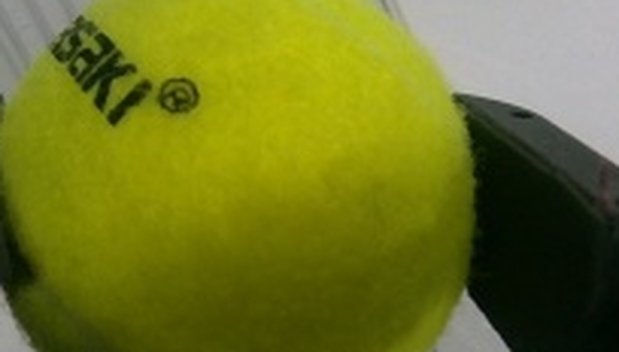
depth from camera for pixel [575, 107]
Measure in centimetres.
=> 24.6 cm
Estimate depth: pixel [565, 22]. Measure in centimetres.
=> 23.9 cm
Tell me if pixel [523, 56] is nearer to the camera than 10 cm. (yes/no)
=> No
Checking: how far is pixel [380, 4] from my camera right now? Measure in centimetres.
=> 22.5 cm
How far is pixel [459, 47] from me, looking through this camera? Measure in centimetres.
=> 23.3 cm
